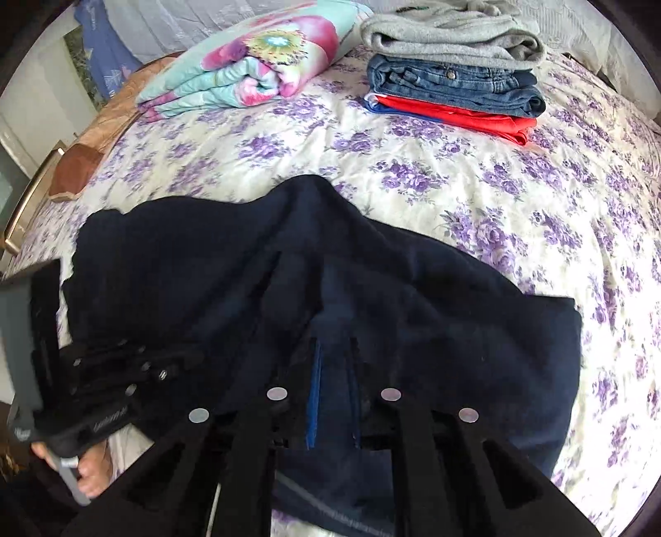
[request] Where along the depth axis is the folded flowered blanket at <256, 70>, counting from the camera in cm?
[reply] Roughly 25.3cm from the viewpoint.
[request] What is the distance between the bed at <537, 186> and the folded flowered blanket at <256, 70>, measured point to point in cm?
[reply] approx 38.3cm
[request] i need the depth for the point at <170, 146>
Give it in cm.
[reply] Maybe 30.2cm.
[request] Which is further off, the point at <453, 321> or the bed at <537, 186>?
[reply] Looks like the bed at <537, 186>.
[request] distance camera the point at <237, 266>
Give it in cm.
[reply] Estimated at 17.9cm.
